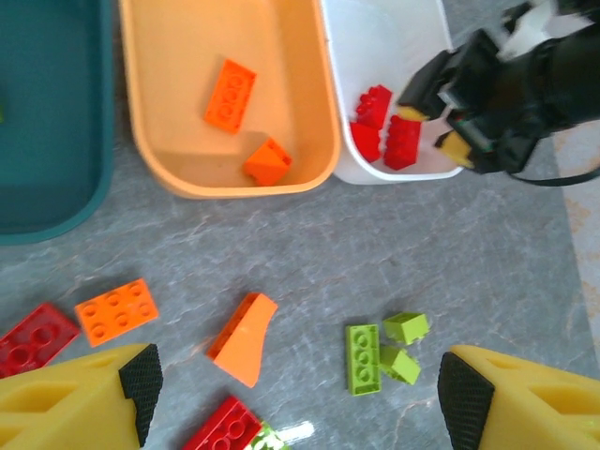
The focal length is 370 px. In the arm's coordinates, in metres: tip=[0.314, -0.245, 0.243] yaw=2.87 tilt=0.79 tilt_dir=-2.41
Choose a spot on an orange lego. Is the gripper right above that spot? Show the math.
Orange lego: at (107, 316)
Going straight down, the gripper lands at: (165, 319)
Gap right in the picture ≈ -0.043 m
Gap up in the picture ≈ 0.005 m
Picture right, in the arm's axes = (cos(yaw), sin(yaw)) = (cos(2.87), sin(2.87)) = (-0.963, 0.268)
Picture up, in the arm's axes = (-sin(yaw), cos(yaw)) = (-0.268, -0.963)
Move = gap right · picture right + gap up · picture up = -0.043 · (-0.963, 0.268) + 0.005 · (-0.268, -0.963) = (0.040, -0.016) m
Target = tip + move = (0.314, -0.245) + (0.040, -0.016) = (0.354, -0.261) m
Length of the move = √(0.040² + (-0.016)²) = 0.043 m
Lined up (within 0.02 m)? 0.043 ≥ 0.02, so no
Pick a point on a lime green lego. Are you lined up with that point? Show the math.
Lime green lego: at (361, 337)
Going straight down, the gripper lands at: (165, 319)
Gap right in the picture ≈ 0.183 m
Gap up in the picture ≈ -0.023 m
Picture right, in the arm's axes = (cos(yaw), sin(yaw)) = (cos(2.87), sin(2.87)) = (-0.963, 0.268)
Picture up, in the arm's axes = (-sin(yaw), cos(yaw)) = (-0.268, -0.963)
Move = gap right · picture right + gap up · picture up = 0.183 · (-0.963, 0.268) + (-0.023) · (-0.268, -0.963) = (-0.170, 0.071) m
Target = tip + move = (0.314, -0.245) + (-0.170, 0.071) = (0.144, -0.174) m
Length of the move = √((-0.170)² + 0.071²) = 0.184 m
Lined up (within 0.02 m)? 0.184 ≥ 0.02, so no
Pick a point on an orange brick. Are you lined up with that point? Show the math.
Orange brick: at (267, 166)
Going straight down, the gripper lands at: (165, 319)
Gap right in the picture ≈ 0.074 m
Gap up in the picture ≈ 0.131 m
Picture right, in the arm's axes = (cos(yaw), sin(yaw)) = (cos(2.87), sin(2.87)) = (-0.963, 0.268)
Picture up, in the arm's axes = (-sin(yaw), cos(yaw)) = (-0.268, -0.963)
Move = gap right · picture right + gap up · picture up = 0.074 · (-0.963, 0.268) + 0.131 · (-0.268, -0.963) = (-0.106, -0.106) m
Target = tip + move = (0.314, -0.245) + (-0.106, -0.106) = (0.208, -0.351) m
Length of the move = √((-0.106)² + (-0.106)²) = 0.150 m
Lined up (within 0.02 m)? 0.150 ≥ 0.02, so no
